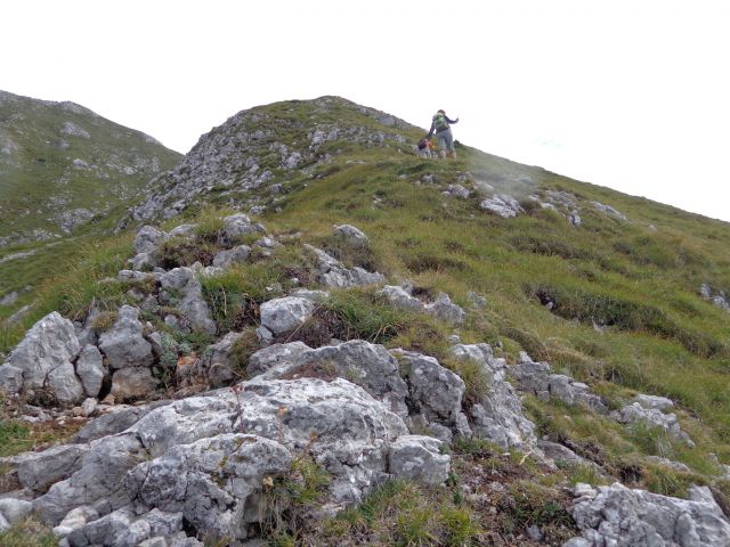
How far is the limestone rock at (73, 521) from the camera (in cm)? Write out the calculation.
Edges: (53, 532), (93, 508)
True span ≈ 40.3 cm
Span in the image = √((93 - 53)² + (532 - 508)²) = 47 px
Focal length ≈ 490 px
Distance from the camera = focal length × true span / span in the image = 490 × 40.3 / 47 = 420.1 cm
